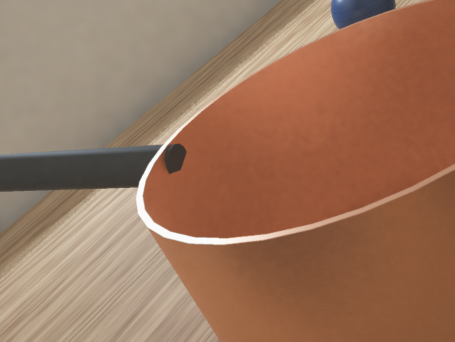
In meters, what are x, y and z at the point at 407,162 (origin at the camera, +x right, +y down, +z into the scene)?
(0.106, -0.005, 0.435)

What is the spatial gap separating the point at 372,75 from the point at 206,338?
0.577ft

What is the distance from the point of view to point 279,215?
16.88 inches

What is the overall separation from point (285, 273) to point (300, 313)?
1.8 cm

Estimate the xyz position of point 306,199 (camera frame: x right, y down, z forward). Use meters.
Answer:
(0.046, 0.017, 0.437)

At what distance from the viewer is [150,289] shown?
1.650 feet

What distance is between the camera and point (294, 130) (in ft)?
1.393

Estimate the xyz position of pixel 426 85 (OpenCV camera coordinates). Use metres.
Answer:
(0.109, -0.047, 0.407)

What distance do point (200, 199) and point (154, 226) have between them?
0.094m

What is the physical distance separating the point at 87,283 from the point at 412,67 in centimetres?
29.1

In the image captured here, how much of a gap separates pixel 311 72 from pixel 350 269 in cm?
19.4

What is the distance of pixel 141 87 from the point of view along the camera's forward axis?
2.968 feet

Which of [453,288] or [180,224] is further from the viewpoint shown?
[180,224]

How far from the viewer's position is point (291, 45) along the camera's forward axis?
0.848 metres

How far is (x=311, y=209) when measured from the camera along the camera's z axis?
1.442 ft

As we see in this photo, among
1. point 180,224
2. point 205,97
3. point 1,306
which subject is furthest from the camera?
point 205,97

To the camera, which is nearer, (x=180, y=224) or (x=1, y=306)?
(x=180, y=224)

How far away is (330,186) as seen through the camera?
0.440 m

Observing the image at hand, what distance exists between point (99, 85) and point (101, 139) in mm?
62

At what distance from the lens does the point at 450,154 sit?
42.4 centimetres

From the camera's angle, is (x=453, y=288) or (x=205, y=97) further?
(x=205, y=97)

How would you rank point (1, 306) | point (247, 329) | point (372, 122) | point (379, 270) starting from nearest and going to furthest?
1. point (379, 270)
2. point (247, 329)
3. point (372, 122)
4. point (1, 306)

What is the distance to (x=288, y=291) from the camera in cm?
25.6
